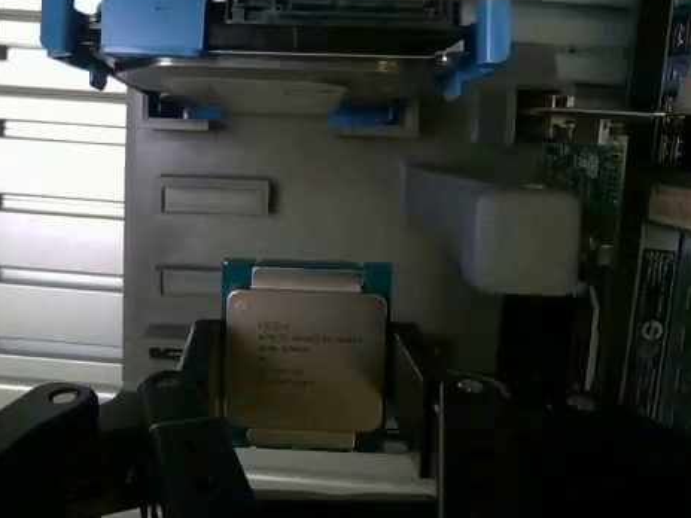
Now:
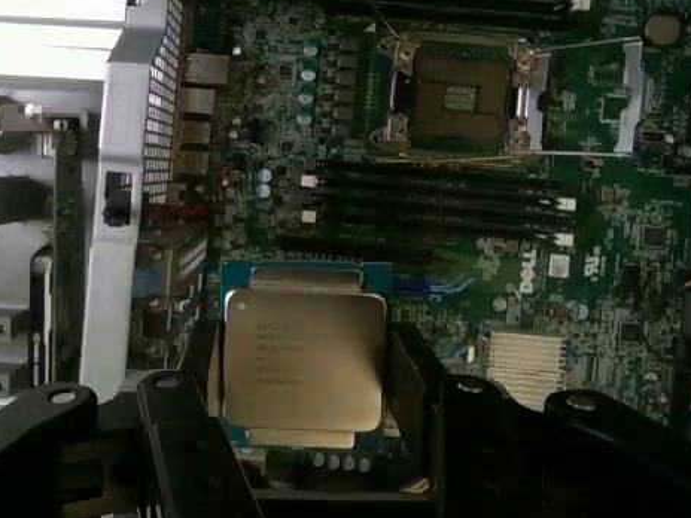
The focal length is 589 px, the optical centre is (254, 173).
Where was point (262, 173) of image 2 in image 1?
out of view
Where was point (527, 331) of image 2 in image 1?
out of view
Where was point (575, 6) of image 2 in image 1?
out of view
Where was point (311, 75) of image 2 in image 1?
out of view
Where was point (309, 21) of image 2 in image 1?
out of view
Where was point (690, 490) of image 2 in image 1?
on the gripper
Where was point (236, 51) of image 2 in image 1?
out of view
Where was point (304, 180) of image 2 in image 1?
out of view
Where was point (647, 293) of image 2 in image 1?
out of view
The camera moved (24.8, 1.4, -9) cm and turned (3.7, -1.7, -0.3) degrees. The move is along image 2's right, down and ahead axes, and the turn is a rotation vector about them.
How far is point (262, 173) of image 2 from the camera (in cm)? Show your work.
Same point in image 1: out of view, so can't triangulate
Depth by eye: about 35.5 cm
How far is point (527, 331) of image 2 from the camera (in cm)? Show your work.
Same point in image 1: out of view, so can't triangulate
Depth by eye: about 35.0 cm
